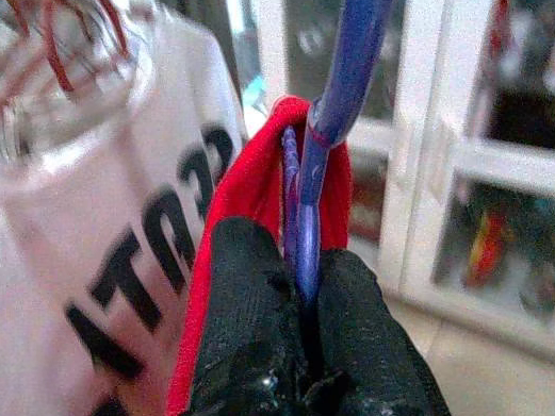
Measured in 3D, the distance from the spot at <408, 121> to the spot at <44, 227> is 64.5 centimeters.
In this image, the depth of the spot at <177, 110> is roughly 36.4 centimeters.
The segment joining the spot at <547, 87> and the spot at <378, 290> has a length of 70.8 centimeters.
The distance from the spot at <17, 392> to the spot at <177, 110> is 23.7 centimeters.
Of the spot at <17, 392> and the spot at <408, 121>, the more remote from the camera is the spot at <408, 121>.
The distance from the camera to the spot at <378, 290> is 8.0 centimeters.
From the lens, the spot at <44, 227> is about 24.1 centimeters away.
